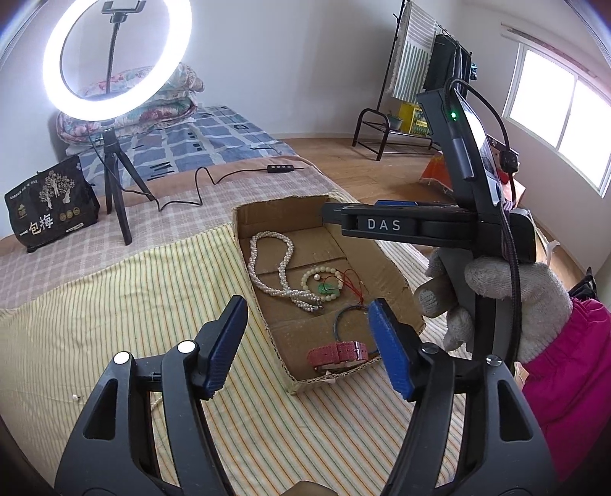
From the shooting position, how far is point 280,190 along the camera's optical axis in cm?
50.2

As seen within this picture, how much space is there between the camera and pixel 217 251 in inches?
13.26

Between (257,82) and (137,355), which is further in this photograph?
(257,82)

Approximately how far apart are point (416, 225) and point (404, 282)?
173 millimetres

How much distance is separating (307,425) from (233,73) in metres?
1.719

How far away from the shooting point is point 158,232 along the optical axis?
0.347 m

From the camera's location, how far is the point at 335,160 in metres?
1.560

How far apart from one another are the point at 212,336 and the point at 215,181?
1.579ft

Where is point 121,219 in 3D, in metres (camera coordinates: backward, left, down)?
(-0.313, 0.319, -0.037)

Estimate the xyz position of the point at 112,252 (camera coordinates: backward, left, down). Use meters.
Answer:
(-0.295, 0.323, 0.020)

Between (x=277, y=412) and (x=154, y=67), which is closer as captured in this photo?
(x=277, y=412)

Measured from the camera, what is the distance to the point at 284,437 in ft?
0.556

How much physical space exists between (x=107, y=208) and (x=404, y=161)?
6.790 feet

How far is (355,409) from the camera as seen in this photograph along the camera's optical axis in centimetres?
19.9

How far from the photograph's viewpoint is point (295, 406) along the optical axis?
197 mm

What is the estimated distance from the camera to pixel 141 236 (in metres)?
0.334

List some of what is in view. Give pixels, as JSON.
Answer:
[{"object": "window", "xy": [557, 126]}, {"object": "glowing ring light", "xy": [114, 57]}]

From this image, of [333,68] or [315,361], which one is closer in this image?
[315,361]
